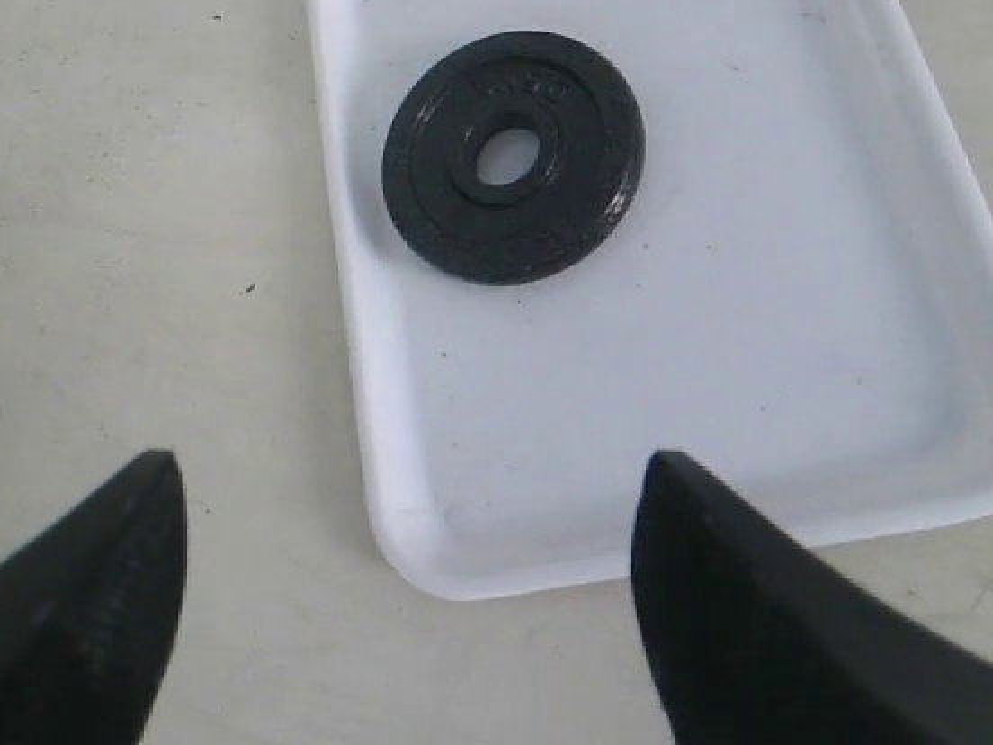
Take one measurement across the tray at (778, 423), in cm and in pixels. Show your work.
Real span ~ 20.4 cm
Edges: (338, 257), (973, 178)
Span in pixels = sqrt((973 - 338)**2 + (257 - 178)**2) = 640 px
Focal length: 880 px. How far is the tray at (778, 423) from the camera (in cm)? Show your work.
Depth = focal length * real span / span in pixels = 880 * 20.4 / 640 = 28.1 cm
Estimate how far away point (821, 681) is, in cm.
7.1
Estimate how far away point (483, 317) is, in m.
0.305
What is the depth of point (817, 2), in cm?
29.6
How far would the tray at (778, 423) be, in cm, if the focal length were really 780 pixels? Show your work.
Depth = focal length * real span / span in pixels = 780 * 20.4 / 640 = 24.9 cm
